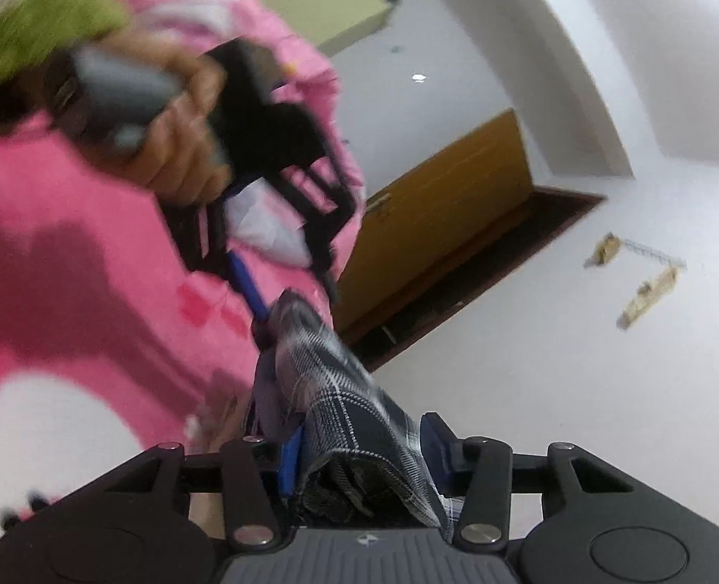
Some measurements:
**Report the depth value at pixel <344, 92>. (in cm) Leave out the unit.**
221

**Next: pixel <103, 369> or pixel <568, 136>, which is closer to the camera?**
pixel <103, 369>

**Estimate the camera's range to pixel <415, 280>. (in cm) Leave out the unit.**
245

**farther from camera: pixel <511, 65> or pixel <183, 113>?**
pixel <511, 65>

